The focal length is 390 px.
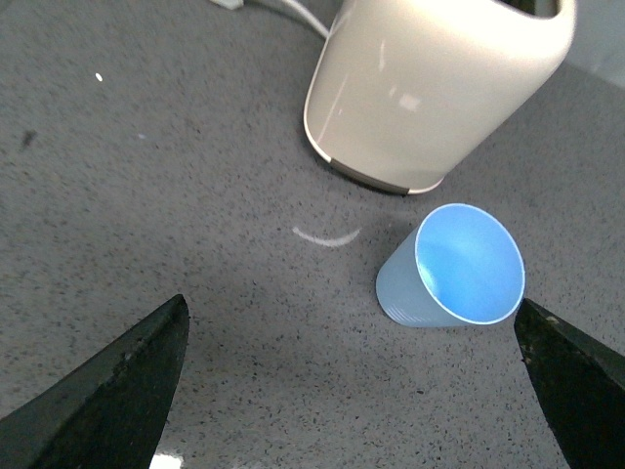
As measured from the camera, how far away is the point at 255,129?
33.2cm

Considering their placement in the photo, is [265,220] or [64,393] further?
[265,220]

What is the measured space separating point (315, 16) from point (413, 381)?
1.199ft

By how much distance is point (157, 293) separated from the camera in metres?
0.262

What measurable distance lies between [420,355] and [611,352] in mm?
228

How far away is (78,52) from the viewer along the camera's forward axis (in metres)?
0.316

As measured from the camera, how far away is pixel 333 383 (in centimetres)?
27.0

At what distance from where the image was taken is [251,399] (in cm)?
25.2

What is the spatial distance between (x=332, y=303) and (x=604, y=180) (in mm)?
362

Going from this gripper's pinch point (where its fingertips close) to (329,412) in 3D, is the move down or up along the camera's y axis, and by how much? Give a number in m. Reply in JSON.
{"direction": "down", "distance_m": 0.095}

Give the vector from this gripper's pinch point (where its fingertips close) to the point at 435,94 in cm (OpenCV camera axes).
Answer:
(6.5, -11.0, 13.3)

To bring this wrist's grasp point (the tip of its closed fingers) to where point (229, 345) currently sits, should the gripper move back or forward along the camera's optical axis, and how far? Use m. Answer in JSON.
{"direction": "forward", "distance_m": 0.160}

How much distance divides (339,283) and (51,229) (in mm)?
204

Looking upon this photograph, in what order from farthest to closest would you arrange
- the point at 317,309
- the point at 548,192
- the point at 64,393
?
the point at 548,192 → the point at 317,309 → the point at 64,393

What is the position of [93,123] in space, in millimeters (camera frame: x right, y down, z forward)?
(-167, -89, 295)

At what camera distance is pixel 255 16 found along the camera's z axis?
383 mm

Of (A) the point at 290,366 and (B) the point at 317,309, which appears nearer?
(A) the point at 290,366

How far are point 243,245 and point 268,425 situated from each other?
0.124 m

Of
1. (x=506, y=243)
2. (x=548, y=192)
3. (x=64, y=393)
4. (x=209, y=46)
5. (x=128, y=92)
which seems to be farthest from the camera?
(x=548, y=192)

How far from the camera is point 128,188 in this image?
0.283 meters

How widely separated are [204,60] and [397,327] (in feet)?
0.930

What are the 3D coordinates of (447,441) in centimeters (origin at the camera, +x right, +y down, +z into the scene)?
(9.7, 14.3, 27.6)

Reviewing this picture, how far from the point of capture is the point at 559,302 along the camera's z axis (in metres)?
0.350

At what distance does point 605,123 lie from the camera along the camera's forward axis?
1.561 feet

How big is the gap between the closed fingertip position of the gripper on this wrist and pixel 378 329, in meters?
0.202

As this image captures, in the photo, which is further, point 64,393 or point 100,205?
point 100,205

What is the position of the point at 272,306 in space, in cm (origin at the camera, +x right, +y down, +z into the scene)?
(-2.8, 4.7, 28.0)
